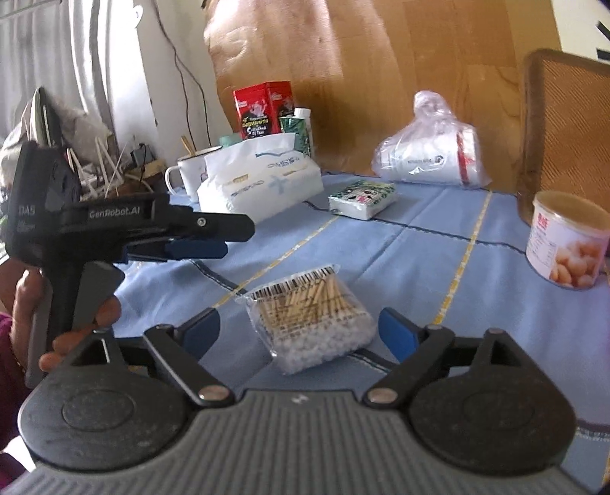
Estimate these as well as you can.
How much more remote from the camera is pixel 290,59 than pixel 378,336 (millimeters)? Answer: 335mm
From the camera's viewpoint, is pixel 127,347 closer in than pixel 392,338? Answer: Yes
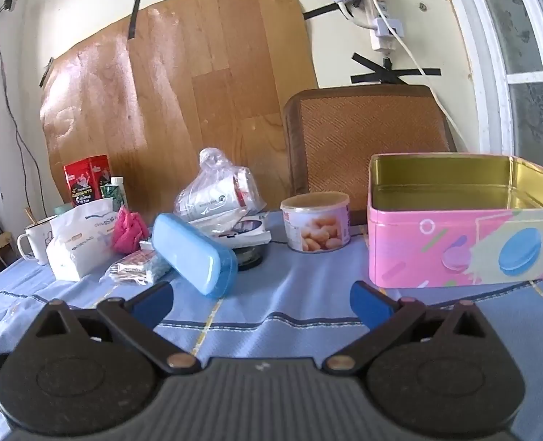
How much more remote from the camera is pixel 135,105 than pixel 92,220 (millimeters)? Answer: 154mm
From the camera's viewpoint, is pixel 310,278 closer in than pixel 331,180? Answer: Yes
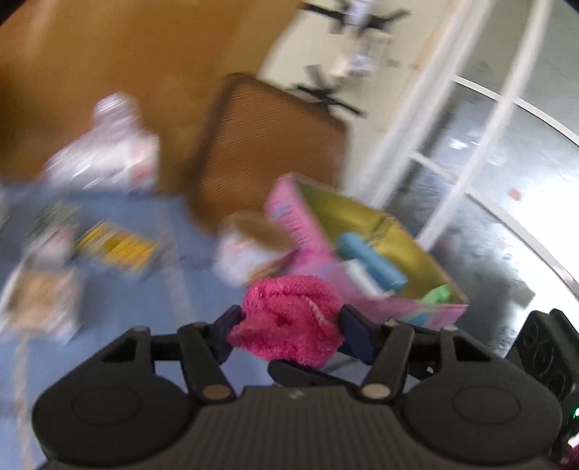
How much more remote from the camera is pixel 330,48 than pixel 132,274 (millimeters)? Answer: 205mm
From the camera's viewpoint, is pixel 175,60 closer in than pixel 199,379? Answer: No
